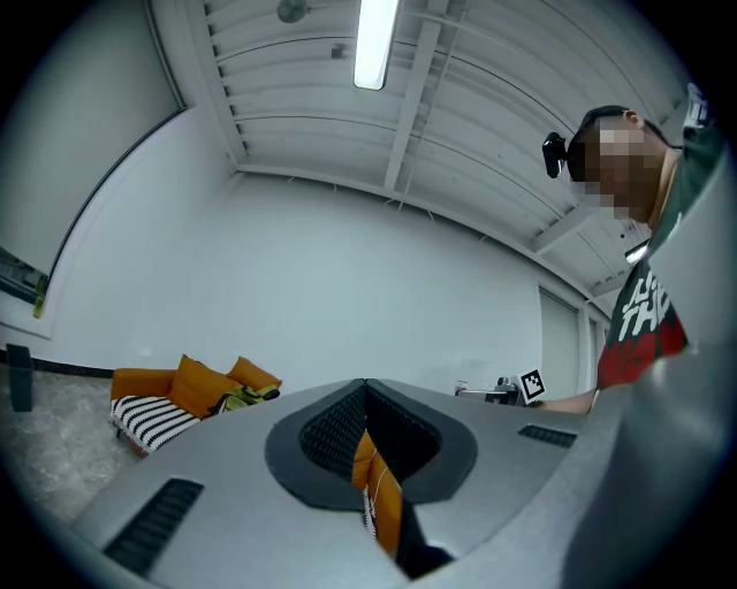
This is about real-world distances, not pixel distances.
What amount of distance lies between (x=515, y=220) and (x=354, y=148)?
5.988 ft

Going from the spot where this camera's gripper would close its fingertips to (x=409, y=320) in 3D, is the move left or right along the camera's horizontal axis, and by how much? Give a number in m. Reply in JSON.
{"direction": "right", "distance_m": 0.341}

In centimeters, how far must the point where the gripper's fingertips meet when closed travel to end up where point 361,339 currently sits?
120.0

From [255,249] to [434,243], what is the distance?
1.708 metres

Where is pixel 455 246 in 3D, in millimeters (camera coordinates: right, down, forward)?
(925, -516, 1644)

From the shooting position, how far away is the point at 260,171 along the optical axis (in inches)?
61.27

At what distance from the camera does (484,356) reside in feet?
4.401

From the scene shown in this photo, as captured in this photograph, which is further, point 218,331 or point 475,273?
point 475,273

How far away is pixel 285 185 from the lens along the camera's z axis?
1.653 meters

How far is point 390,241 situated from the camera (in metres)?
1.564

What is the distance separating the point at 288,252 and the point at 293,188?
2.801 feet

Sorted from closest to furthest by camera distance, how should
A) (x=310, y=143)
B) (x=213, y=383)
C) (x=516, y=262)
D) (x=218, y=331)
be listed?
1. (x=213, y=383)
2. (x=218, y=331)
3. (x=310, y=143)
4. (x=516, y=262)

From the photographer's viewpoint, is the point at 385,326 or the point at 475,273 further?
the point at 475,273

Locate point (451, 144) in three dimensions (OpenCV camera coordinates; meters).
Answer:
(0.711, -1.262, 1.074)

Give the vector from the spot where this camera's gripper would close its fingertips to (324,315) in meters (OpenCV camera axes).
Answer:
(-0.327, 0.095, 1.190)

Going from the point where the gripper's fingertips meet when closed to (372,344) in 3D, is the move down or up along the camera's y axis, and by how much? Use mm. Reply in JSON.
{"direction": "down", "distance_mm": 310}

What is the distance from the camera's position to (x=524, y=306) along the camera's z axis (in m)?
1.549

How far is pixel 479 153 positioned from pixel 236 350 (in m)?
2.530

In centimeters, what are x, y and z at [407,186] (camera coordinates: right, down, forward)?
(39.5, -105.7, 148.5)

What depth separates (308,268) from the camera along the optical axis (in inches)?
54.97

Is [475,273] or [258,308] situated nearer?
[258,308]

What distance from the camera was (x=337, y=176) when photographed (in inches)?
59.11

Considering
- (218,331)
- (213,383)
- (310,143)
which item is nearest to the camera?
(213,383)

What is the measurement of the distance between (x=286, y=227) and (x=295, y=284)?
609mm

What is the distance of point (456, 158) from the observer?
1.171 m

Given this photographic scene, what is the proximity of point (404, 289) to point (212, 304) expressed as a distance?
5.429 ft

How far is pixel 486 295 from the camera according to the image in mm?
1523
